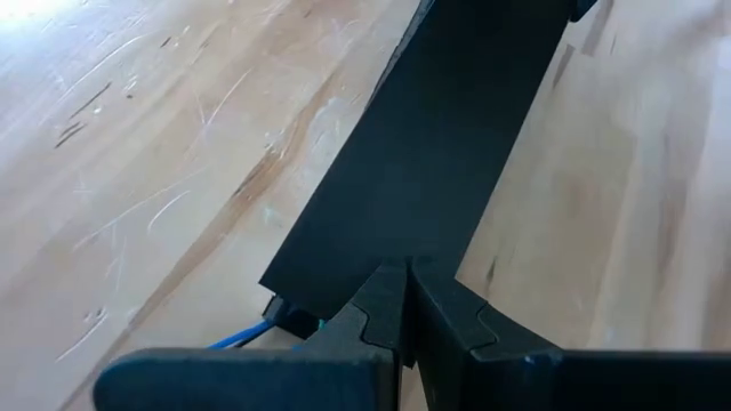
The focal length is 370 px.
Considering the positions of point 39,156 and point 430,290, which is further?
point 39,156

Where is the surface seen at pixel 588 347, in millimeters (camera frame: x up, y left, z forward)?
(-68, -107, 178)

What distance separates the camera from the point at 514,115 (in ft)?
0.425

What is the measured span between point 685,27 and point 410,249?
0.316 metres

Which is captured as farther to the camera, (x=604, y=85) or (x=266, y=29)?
(x=604, y=85)

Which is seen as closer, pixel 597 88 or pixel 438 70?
pixel 438 70

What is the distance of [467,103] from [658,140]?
0.179 m

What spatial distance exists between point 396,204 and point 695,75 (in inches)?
11.03

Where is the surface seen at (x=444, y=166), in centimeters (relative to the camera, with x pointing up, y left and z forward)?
(1.4, -2.5, 12.2)

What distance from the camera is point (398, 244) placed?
115 millimetres

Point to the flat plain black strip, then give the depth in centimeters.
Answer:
[440,160], 12.2 centimeters

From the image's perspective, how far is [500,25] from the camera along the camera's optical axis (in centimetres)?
13.5

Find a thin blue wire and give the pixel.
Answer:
(243, 335)

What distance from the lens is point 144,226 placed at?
0.146m

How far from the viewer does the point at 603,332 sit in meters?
0.176

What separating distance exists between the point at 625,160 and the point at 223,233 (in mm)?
225

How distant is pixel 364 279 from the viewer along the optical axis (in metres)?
0.111

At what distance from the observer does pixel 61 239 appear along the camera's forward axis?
5.42 inches

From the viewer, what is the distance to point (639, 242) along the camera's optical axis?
199 mm
